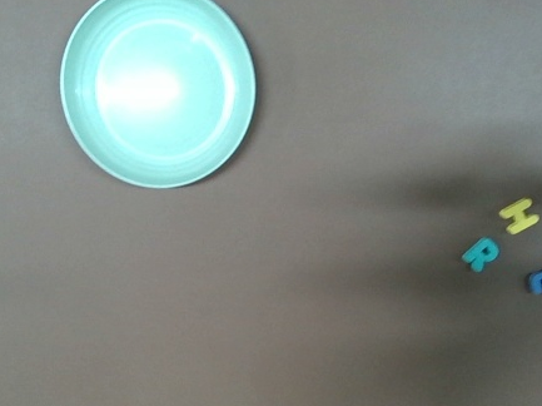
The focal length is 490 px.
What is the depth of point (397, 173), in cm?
53.2
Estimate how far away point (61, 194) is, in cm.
55.1
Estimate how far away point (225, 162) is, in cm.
53.5
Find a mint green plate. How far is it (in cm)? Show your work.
Pixel: (158, 72)
Opposite edges: (61, 85), (254, 85)
Apparent size = 254 − 61 = 193 px
Real size ≈ 19.8 cm
Distance = focal length × real size ÷ apparent size = 490 × 19.8 ÷ 193 = 50.3 cm
